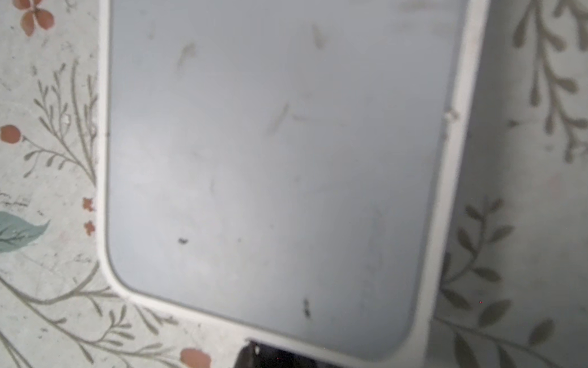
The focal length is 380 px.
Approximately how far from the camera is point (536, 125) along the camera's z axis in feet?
0.26

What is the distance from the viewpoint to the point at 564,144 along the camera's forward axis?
0.256ft

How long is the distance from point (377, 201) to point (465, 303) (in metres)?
0.04

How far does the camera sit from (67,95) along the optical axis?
0.10 meters

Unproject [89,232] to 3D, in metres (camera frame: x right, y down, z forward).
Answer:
(-0.060, 0.013, 0.111)

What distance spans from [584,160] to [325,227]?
0.05 m

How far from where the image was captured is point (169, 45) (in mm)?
73

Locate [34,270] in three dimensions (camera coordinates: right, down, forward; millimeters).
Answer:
(-82, 25, 119)

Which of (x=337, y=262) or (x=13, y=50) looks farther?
(x=13, y=50)

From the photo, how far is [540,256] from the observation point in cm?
8.4

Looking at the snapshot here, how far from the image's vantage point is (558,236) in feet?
0.27

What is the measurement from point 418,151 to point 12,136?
0.379ft

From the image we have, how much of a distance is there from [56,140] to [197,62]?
0.203 ft

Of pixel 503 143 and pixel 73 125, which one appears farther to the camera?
pixel 73 125

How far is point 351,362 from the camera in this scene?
74 millimetres

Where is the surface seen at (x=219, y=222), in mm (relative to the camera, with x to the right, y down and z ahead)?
(-15, 7, 75)

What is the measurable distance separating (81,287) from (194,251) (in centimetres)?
6.1

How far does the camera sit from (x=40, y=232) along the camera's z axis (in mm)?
115

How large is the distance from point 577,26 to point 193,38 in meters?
0.07

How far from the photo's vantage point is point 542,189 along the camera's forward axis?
0.265 feet

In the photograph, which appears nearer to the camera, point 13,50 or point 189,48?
point 189,48
